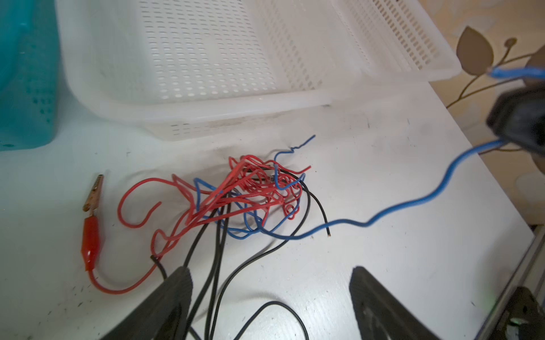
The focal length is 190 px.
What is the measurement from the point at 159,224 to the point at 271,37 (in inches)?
12.30

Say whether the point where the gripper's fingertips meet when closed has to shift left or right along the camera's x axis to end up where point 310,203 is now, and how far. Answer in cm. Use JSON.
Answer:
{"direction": "right", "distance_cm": 5.4}

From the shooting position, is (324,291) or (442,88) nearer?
(324,291)

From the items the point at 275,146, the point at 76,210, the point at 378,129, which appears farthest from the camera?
the point at 378,129

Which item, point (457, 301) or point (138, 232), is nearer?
point (138, 232)

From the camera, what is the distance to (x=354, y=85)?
21.0 cm

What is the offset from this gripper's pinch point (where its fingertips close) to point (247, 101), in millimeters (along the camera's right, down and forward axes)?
(-19, -105, 64)

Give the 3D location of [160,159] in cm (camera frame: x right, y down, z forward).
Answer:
(-13.0, -1.2, 22.1)

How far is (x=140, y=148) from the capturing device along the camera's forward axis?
0.714 ft

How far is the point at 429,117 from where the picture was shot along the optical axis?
0.434 metres

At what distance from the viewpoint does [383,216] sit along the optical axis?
0.968 feet

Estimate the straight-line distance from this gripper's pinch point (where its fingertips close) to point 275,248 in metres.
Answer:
0.135

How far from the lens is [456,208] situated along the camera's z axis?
35.6 centimetres

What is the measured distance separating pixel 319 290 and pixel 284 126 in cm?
21.1

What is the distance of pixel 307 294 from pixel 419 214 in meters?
0.240

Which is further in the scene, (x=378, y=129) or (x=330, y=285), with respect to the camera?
(x=378, y=129)

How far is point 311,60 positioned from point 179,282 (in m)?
0.276

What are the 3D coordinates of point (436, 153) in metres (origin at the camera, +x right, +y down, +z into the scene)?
(0.344, -0.033, 0.396)

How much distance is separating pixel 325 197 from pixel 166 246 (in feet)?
0.670

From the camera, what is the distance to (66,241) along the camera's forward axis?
0.566ft

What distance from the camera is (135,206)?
0.198 metres

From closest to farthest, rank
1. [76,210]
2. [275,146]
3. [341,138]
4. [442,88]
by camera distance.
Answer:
[76,210], [275,146], [341,138], [442,88]

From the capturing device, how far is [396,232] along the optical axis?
0.961 ft

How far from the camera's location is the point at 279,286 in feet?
0.706

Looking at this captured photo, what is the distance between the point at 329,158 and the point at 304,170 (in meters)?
0.053

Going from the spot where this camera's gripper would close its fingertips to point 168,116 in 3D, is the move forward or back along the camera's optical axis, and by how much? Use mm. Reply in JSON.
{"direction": "forward", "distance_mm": 39}

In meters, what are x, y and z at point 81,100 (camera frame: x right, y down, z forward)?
(-0.118, -0.040, 0.117)
